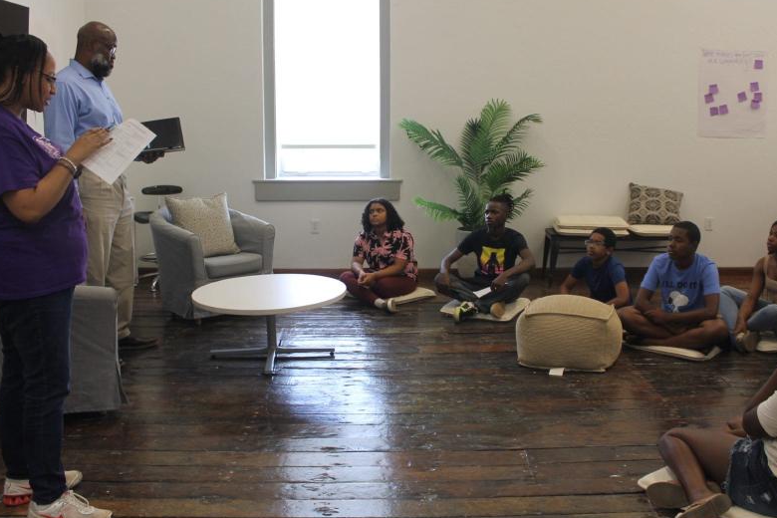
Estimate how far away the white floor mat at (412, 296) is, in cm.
591.4
